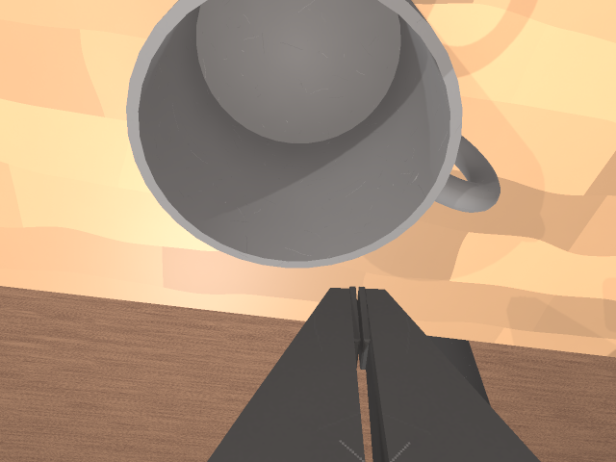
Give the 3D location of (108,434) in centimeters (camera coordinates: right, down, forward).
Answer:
(-87.4, 89.1, 201.0)

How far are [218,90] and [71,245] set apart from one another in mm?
128

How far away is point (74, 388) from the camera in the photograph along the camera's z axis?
5.855ft

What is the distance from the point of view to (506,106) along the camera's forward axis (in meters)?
0.202

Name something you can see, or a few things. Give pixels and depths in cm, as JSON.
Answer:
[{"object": "mug", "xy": [300, 126], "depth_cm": 20.4}]

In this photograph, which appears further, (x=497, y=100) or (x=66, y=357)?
(x=66, y=357)

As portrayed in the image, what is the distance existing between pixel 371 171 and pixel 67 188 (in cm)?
15.4

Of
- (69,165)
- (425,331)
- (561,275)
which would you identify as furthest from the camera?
(425,331)

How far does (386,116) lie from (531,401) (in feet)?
6.647

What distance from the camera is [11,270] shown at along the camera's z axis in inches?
10.38

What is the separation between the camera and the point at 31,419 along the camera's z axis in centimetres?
192.7

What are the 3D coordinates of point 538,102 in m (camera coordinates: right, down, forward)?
(0.101, -0.056, 0.201)

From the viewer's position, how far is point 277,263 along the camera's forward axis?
148 millimetres

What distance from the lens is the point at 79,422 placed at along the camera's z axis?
194.3 cm

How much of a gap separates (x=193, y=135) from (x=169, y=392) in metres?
1.841

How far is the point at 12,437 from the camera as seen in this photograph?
6.635ft

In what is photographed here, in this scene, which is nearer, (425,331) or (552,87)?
(552,87)

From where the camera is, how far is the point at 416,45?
14.6cm
